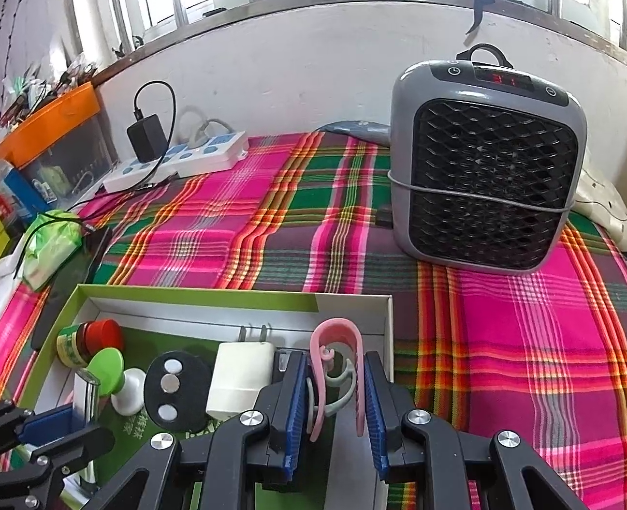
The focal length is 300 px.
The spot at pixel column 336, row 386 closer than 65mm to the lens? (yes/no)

No

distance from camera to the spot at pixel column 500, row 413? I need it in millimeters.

~112mm

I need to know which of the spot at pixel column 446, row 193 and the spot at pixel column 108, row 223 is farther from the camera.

The spot at pixel column 108, row 223

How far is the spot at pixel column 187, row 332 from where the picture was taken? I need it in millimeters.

~178mm

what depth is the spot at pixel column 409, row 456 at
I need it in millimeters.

~61mm

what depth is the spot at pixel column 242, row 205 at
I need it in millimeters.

~286mm

